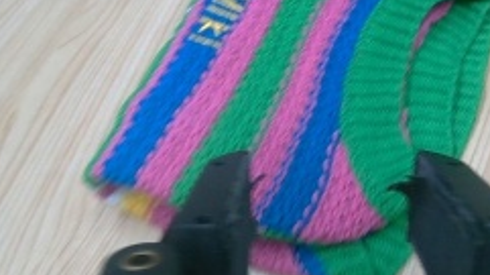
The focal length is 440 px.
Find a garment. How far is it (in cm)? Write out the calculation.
Position in the image: (318, 70)
Endpoints: (182, 23), (430, 150)
Span in the image = sqrt((430 - 182)^2 + (150 - 23)^2) = 279 px
Actual span ≈ 11.3 cm
Depth = focal length * actual span / span in the image = 440 * 11.3 / 279 = 17.8 cm
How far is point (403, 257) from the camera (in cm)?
15.1
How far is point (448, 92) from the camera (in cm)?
17.2
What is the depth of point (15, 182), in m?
0.20
